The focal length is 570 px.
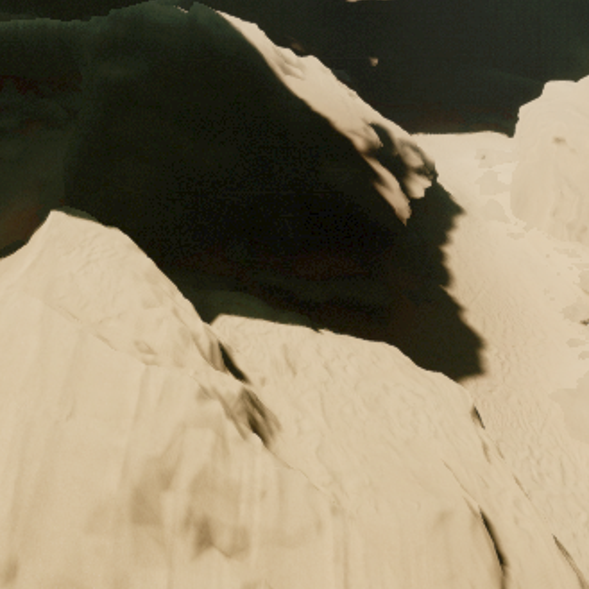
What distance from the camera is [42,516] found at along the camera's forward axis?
28.2 feet

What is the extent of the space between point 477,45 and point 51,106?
42.6 metres

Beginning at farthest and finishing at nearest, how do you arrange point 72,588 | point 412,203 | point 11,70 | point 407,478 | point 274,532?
1. point 11,70
2. point 412,203
3. point 407,478
4. point 274,532
5. point 72,588

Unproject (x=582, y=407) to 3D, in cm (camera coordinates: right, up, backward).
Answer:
(1119, -414, -2368)

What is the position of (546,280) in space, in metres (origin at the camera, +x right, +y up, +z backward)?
(13.34, 1.00, -31.00)

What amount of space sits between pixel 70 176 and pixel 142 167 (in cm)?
339

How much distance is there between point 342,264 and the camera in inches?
1093

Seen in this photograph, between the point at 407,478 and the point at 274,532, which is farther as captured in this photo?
the point at 407,478

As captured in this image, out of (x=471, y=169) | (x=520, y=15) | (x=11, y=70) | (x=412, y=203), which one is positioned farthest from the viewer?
(x=520, y=15)

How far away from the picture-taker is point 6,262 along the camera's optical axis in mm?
13664

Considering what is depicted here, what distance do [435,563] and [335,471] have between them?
222 centimetres

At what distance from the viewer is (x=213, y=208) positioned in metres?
26.2

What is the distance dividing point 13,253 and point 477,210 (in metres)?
30.9

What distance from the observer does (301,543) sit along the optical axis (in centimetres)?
1022

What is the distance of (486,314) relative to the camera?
93.7ft

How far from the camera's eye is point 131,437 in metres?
9.55

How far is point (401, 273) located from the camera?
2877cm

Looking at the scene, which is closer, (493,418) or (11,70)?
(493,418)

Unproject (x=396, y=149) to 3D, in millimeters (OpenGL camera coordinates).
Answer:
(5799, 8398, -31860)

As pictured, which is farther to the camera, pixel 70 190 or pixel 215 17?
pixel 215 17

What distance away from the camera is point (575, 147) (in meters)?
33.2

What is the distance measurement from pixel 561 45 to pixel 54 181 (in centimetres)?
5476

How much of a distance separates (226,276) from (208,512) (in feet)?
57.1
